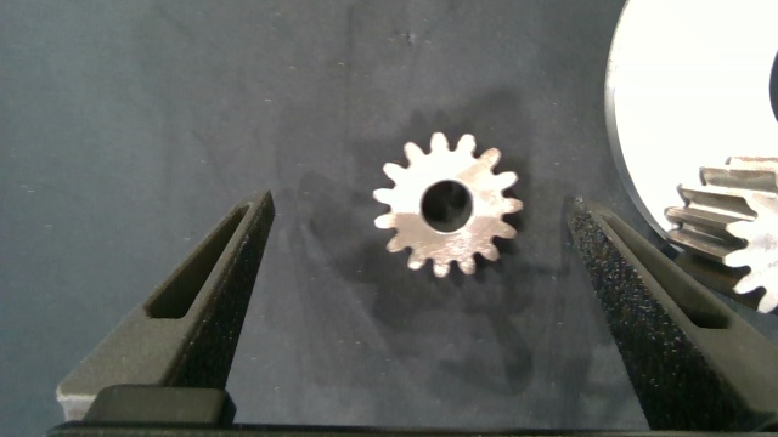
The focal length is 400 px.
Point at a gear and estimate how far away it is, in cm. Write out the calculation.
Pixel: (446, 169)
Edge pixels: (387, 205), (522, 205)
Size in pixels = 522 - 387 = 135 px
Real size ~ 3.8 cm
Depth = focal length * real size / size in pixels = 400 * 3.8 / 135 = 11.3 cm
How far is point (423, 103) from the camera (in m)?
0.132
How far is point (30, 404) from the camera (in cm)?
16.6
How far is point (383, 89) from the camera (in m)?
0.132
